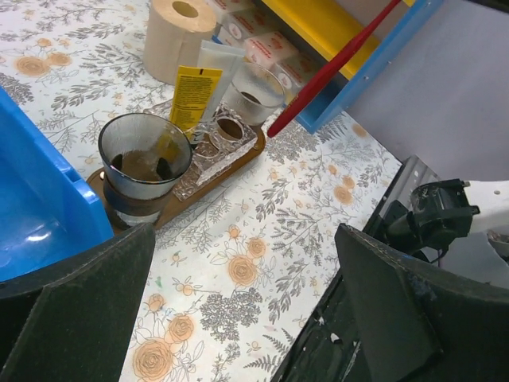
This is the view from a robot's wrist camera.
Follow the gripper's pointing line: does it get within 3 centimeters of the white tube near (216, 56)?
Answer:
no
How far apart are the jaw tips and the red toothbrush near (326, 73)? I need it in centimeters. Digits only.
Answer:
19.3
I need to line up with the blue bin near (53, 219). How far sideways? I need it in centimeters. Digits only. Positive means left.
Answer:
21.5
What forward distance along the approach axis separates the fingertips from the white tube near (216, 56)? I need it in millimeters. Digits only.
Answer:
234
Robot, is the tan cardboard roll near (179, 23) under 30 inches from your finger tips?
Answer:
yes
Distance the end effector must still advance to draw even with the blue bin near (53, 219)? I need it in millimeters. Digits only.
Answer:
115
